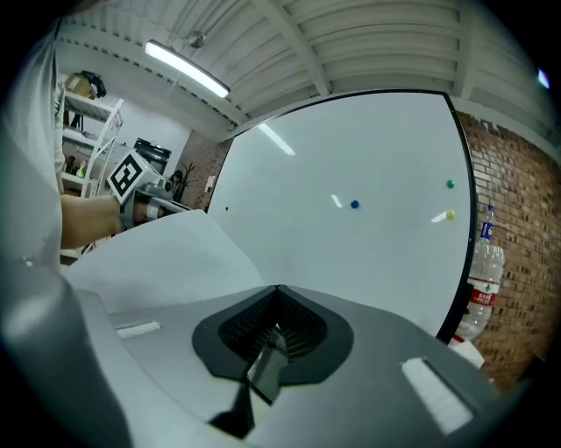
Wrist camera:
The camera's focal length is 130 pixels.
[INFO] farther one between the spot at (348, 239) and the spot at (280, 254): spot at (280, 254)
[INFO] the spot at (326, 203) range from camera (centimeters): 35
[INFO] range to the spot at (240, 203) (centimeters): 61
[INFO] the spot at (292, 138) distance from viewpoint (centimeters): 49
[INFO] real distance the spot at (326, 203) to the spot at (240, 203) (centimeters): 41
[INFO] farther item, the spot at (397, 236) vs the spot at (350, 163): spot at (350, 163)
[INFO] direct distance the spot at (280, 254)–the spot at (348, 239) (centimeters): 20
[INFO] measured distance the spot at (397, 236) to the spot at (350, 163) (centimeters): 23
